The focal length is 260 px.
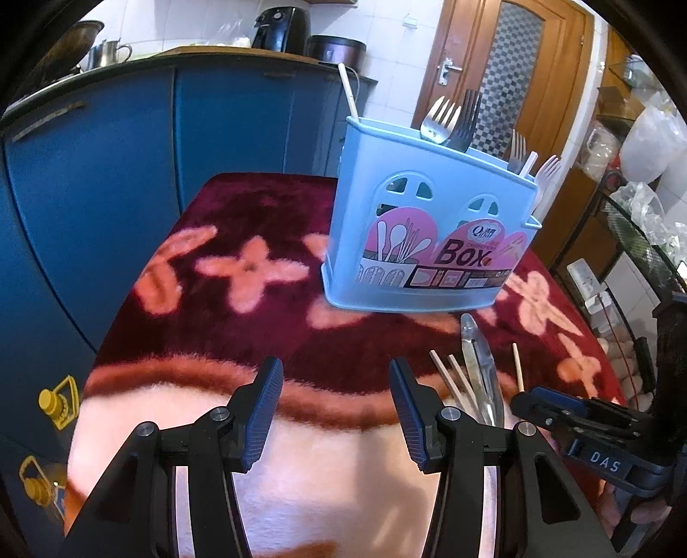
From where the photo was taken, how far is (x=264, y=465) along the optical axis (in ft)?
0.38

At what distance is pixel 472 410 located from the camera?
6.18 inches

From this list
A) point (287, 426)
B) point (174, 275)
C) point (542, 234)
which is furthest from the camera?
point (542, 234)

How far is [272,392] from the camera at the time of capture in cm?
10.4

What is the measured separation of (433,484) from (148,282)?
0.874 feet

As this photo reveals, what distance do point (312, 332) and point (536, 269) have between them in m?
0.39

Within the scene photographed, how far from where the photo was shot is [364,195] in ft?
0.51

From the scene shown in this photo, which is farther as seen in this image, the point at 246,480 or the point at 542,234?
the point at 542,234

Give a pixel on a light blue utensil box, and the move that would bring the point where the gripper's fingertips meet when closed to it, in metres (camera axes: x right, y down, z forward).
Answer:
(430, 241), offset (0.064, -0.072, 0.045)

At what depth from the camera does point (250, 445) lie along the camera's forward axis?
0.231 feet

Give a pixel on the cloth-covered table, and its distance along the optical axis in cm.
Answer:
(241, 266), 23.1 cm

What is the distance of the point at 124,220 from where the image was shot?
414 millimetres

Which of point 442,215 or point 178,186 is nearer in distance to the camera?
point 442,215

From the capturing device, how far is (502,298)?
26.9 cm

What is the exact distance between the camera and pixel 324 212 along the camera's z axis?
32.8 cm

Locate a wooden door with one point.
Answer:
(533, 88)

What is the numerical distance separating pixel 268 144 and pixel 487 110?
116.6 centimetres

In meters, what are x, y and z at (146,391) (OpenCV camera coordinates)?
(-0.118, 0.060, 0.124)

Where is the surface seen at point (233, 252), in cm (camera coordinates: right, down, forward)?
(-10.2, -4.0, 24.2)

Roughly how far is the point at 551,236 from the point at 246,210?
4.567 ft
